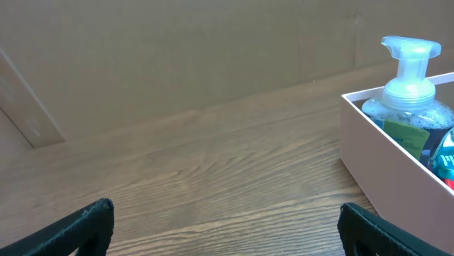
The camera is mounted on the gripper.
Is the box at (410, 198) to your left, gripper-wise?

No

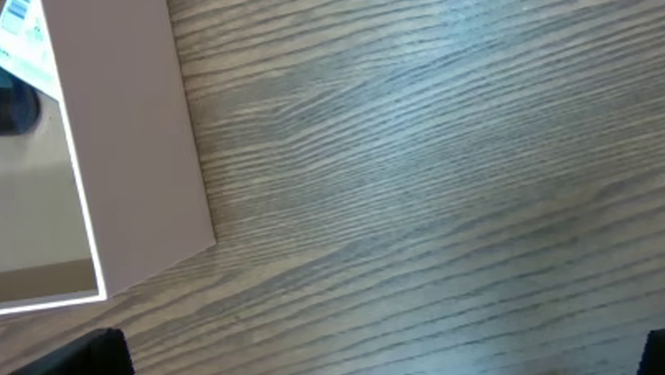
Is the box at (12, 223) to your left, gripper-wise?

Yes

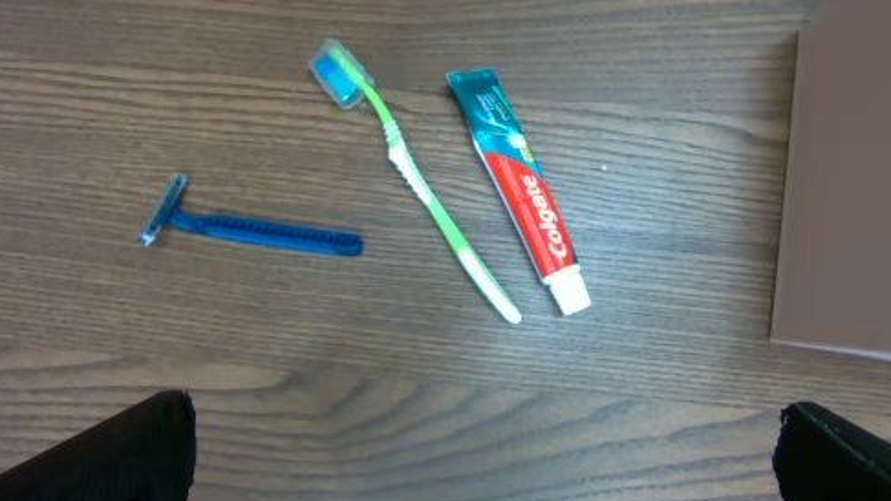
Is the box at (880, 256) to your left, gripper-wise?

No

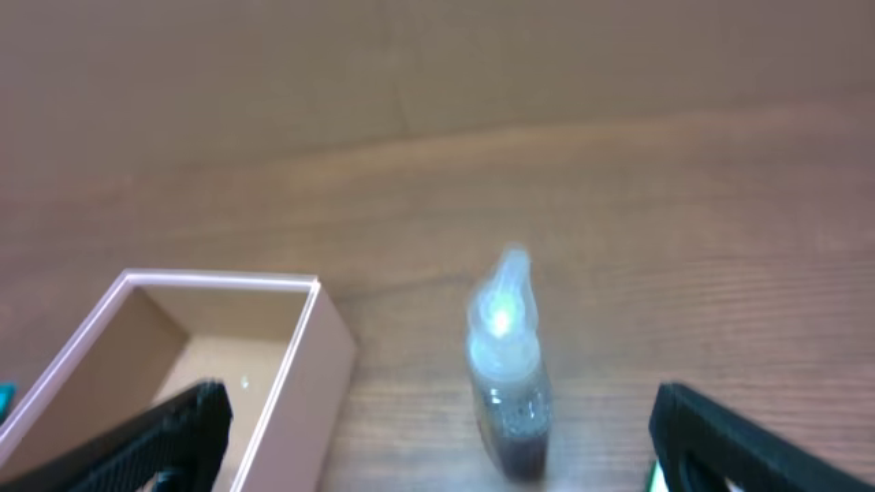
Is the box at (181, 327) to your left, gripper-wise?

Yes

